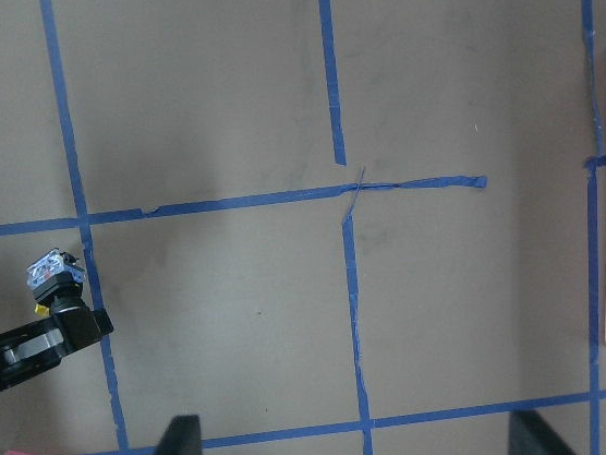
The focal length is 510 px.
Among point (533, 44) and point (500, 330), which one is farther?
point (500, 330)

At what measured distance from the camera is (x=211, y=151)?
1.528 ft

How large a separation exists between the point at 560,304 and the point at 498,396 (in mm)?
110

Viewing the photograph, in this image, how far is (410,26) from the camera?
0.45m

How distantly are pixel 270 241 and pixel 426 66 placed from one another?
214mm

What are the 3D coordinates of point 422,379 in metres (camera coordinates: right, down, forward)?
(0.118, 0.150, 0.496)

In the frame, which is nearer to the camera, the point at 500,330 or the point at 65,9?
the point at 65,9

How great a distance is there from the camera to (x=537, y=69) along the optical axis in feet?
1.51

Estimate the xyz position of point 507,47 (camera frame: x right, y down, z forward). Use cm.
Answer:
(18.5, -16.2, 45.7)

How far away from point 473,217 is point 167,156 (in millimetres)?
291

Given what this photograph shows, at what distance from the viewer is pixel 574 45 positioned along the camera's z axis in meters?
0.46

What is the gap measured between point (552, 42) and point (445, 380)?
333 millimetres

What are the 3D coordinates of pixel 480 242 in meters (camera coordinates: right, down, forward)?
(0.169, 0.015, 0.480)

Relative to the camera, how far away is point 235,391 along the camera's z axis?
19.49 inches

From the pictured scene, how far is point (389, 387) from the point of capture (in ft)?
1.63

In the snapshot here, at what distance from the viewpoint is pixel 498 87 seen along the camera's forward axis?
1.515ft

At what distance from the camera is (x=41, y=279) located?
0.41 metres

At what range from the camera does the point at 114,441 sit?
500 millimetres

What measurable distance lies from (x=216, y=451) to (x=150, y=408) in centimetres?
7.8

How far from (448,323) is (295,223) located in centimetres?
17.8
